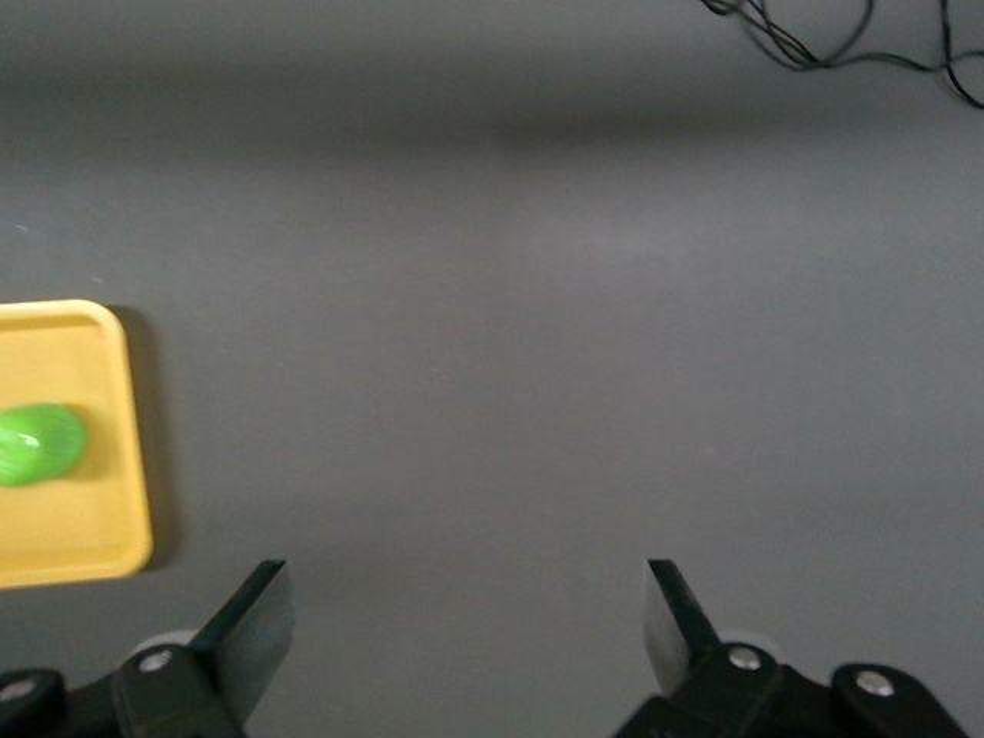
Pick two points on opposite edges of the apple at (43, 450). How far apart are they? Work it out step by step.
True span ~ 7.2 cm
Edges: (43, 403), (43, 480)
Span in pixels = 480 - 403 = 77 px
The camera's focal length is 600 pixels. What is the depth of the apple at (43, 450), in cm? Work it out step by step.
Depth = focal length * true span / span in pixels = 600 * 7.2 / 77 = 56.1 cm
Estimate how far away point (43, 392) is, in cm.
57.3
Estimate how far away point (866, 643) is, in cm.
64.5
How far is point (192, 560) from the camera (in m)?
0.60
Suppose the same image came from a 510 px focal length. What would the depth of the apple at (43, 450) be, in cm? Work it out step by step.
Depth = focal length * true span / span in pixels = 510 * 7.2 / 77 = 47.7 cm
